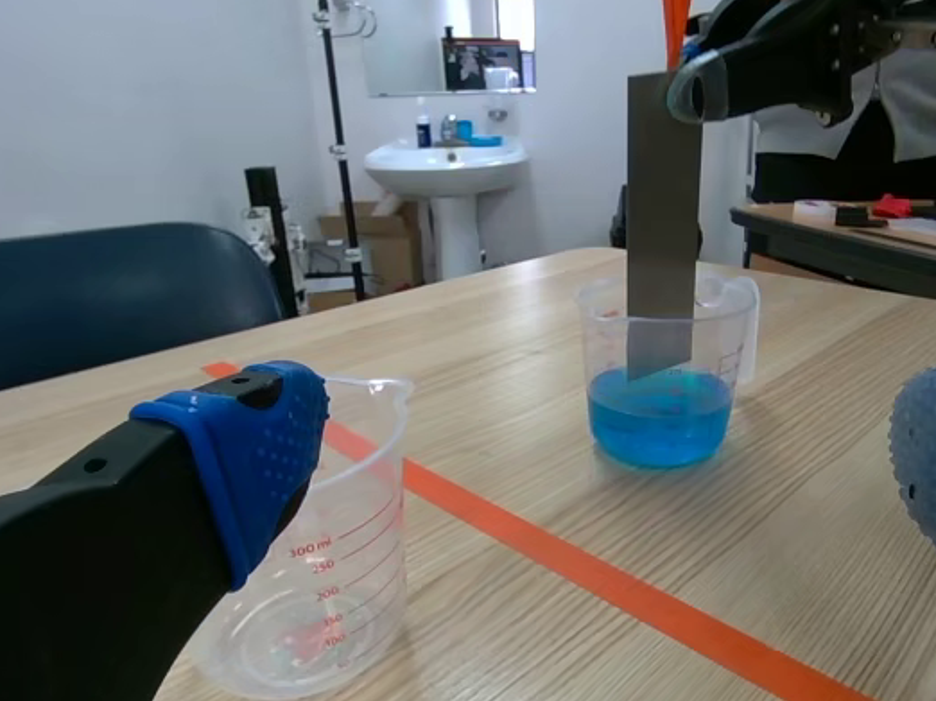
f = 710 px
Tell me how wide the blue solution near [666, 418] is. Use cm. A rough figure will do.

The real-world width of the blue solution near [666, 418] is close to 7 centimetres.

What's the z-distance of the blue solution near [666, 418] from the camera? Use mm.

The blue solution near [666, 418] sits 356 millimetres from the camera.

